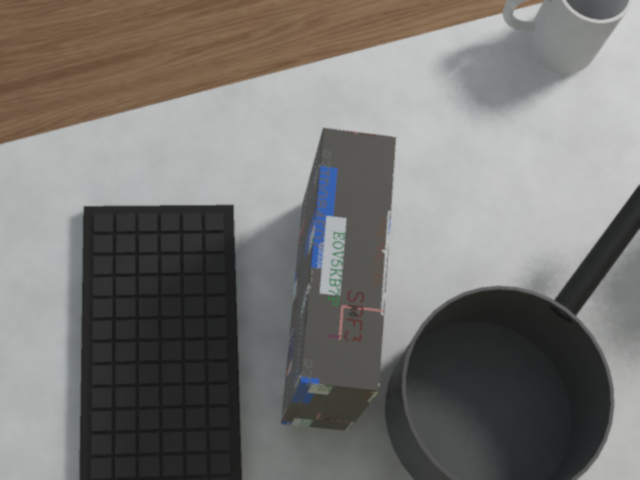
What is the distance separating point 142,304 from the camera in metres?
0.971

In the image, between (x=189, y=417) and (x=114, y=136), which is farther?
(x=114, y=136)

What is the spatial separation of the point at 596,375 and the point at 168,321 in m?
0.355

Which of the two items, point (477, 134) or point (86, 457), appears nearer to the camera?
point (86, 457)

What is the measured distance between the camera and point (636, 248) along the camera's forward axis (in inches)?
41.67

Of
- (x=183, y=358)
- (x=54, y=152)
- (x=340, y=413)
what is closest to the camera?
(x=340, y=413)

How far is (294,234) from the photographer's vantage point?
1.025 m

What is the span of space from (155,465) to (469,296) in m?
0.287

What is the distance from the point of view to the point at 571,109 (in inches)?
43.25

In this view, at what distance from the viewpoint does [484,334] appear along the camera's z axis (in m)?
1.010

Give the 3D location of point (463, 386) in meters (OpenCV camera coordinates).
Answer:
(0.123, 0.126, 0.993)

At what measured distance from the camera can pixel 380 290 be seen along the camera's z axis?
845mm

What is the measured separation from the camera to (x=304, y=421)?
3.111ft

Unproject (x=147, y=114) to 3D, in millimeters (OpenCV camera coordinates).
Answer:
(-157, -114, 1047)

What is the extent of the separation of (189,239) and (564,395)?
1.153ft

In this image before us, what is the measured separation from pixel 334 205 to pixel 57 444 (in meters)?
0.307

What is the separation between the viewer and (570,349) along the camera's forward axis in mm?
965

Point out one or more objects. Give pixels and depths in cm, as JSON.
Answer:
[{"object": "box", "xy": [340, 281], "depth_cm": 84.4}]
